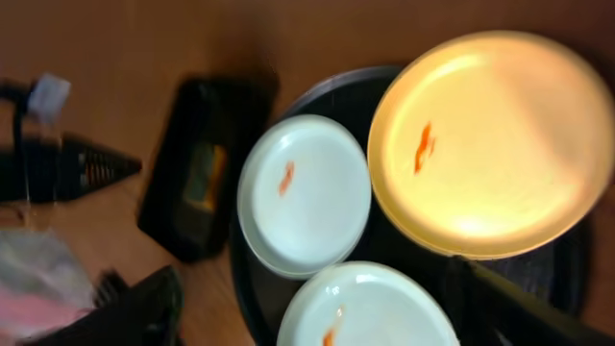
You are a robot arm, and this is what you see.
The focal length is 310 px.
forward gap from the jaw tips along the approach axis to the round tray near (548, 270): 12.0 cm
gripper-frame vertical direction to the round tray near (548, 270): down
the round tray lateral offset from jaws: 19.3 cm right
